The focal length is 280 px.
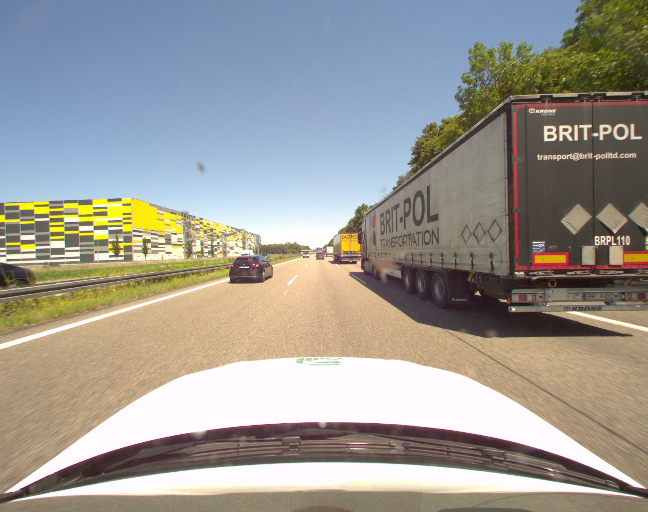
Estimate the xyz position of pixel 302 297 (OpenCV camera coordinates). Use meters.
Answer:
(-0.76, 1.40, 9.68)

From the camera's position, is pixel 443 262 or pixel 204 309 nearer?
pixel 443 262

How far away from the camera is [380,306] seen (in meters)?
7.92

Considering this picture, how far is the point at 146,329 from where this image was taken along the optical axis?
5.75 meters

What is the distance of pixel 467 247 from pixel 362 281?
8.54 metres

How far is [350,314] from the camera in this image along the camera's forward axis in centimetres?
690

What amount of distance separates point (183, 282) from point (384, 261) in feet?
32.5

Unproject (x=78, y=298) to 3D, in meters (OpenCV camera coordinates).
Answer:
(-8.12, 1.40, 9.13)

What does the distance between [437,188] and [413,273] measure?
3.29 m

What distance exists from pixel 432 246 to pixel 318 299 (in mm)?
3822

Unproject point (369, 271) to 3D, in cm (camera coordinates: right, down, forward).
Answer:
(276, 93, 1735)

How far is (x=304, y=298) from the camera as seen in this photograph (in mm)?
9384

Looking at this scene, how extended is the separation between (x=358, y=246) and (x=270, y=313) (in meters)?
28.4

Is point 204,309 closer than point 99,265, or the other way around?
point 204,309

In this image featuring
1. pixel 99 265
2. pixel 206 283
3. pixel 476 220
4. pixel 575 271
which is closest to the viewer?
pixel 575 271

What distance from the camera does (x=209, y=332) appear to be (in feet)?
18.2

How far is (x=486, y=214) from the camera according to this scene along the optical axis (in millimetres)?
5317

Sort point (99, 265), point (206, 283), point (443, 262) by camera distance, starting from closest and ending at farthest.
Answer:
point (443, 262)
point (99, 265)
point (206, 283)

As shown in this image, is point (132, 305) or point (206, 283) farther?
point (206, 283)

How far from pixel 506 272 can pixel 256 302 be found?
6.53 metres

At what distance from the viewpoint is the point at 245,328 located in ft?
18.9

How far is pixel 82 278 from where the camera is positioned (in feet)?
31.8

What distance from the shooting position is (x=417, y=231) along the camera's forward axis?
894cm
